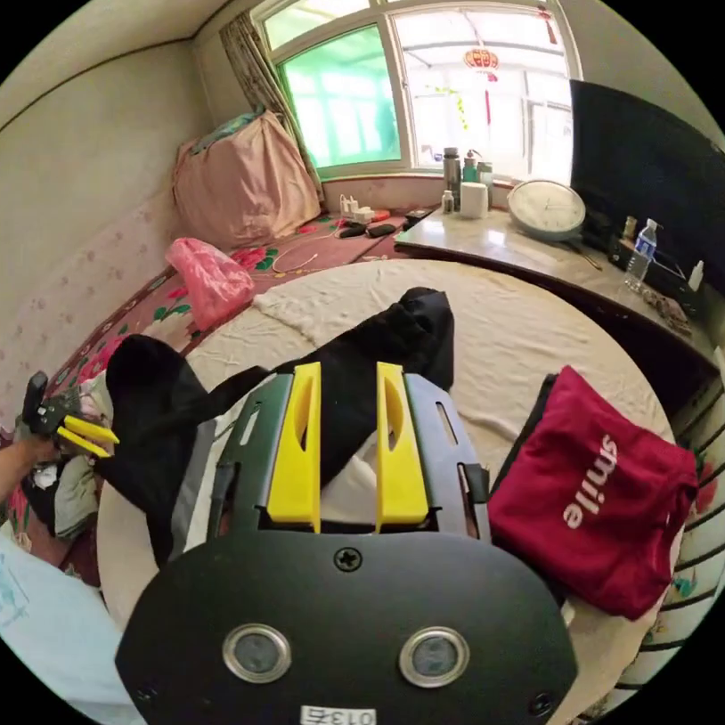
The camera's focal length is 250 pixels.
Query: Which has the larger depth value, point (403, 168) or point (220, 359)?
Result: Point (403, 168) is the farther one.
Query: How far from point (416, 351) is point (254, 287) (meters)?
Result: About 0.855 m apart.
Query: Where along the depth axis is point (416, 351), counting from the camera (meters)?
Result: 0.434 m or so.
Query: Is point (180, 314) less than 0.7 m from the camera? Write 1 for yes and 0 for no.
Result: 0
